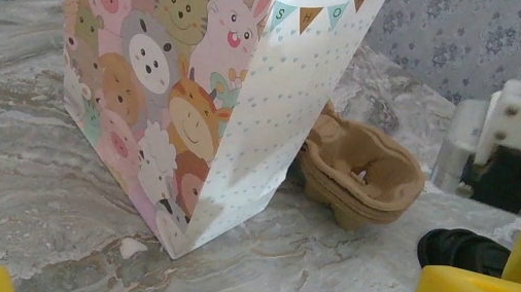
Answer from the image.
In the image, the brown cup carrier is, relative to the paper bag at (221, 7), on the right.
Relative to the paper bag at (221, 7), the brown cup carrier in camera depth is farther.
